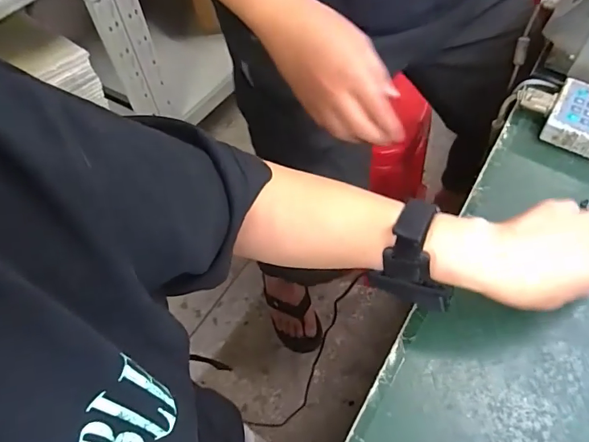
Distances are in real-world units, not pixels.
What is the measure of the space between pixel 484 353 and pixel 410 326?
65mm

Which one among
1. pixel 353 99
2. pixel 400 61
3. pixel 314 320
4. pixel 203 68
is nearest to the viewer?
pixel 353 99

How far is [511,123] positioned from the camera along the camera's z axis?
52.4cm

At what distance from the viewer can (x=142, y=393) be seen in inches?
10.04

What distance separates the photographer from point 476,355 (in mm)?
360

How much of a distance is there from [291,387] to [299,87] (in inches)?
31.55

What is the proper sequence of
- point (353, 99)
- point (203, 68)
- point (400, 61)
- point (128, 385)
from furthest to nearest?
1. point (203, 68)
2. point (400, 61)
3. point (353, 99)
4. point (128, 385)

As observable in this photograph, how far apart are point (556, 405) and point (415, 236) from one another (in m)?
0.19

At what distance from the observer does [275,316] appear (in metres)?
1.10

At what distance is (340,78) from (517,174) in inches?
8.75

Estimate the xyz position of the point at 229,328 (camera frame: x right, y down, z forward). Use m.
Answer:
(-0.159, 0.273, 1.152)

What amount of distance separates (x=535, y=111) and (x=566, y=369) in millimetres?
307

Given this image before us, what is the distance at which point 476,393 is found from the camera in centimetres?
34.3

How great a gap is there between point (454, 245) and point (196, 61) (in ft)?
3.90

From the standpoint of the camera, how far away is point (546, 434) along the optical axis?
323 millimetres

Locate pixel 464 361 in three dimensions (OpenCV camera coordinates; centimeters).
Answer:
(14.4, 11.9, 35.8)

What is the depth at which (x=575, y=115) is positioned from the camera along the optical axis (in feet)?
1.57

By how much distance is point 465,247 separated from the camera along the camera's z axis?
0.32 meters

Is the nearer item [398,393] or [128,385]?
[128,385]

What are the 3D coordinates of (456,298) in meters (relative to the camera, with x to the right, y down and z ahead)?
(0.145, 0.069, 0.383)

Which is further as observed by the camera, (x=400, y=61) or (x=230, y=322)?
(x=230, y=322)

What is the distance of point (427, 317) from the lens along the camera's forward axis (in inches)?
15.02

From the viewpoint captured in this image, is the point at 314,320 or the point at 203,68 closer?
the point at 314,320
